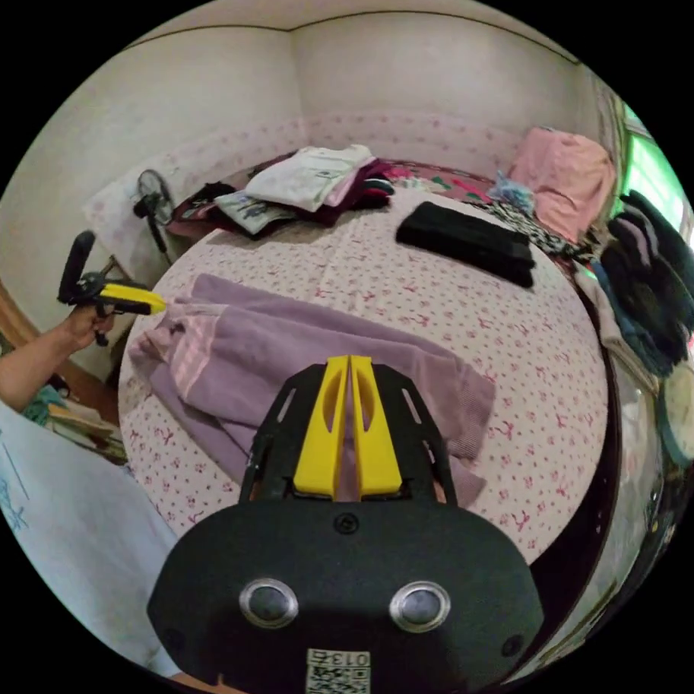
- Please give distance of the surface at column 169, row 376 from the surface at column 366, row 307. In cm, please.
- 38 centimetres
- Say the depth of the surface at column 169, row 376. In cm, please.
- 30 centimetres
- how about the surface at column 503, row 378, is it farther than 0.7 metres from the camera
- nope
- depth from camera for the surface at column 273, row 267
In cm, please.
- 48 centimetres
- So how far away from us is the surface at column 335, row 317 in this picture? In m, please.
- 0.33 metres
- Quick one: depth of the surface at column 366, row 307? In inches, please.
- 15 inches
